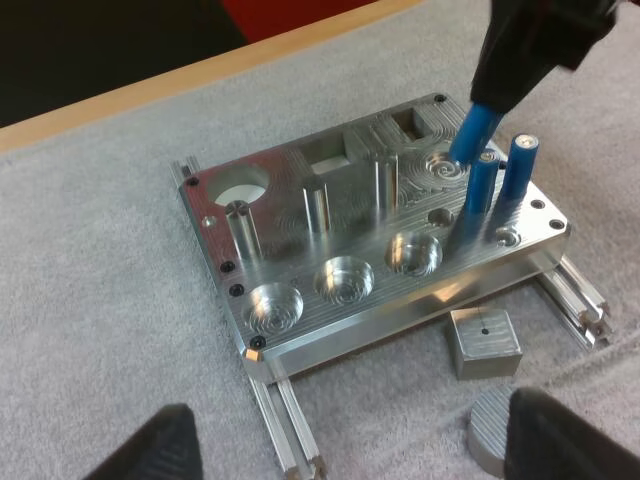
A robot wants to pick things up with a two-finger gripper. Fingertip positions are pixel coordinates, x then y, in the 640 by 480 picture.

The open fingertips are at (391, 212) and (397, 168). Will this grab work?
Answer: Yes

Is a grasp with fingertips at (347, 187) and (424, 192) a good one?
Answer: Yes

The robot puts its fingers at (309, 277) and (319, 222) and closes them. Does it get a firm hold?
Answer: No

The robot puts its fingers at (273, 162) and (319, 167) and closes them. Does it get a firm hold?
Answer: No

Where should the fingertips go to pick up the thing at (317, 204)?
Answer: [[291, 217], [342, 210]]

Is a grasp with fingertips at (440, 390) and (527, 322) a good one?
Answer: Yes

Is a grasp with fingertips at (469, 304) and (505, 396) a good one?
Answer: No

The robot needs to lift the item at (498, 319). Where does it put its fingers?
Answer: [[441, 378], [514, 321]]

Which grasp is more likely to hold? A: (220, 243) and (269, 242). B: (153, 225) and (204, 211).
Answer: A

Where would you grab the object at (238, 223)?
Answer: [[218, 245], [271, 230]]

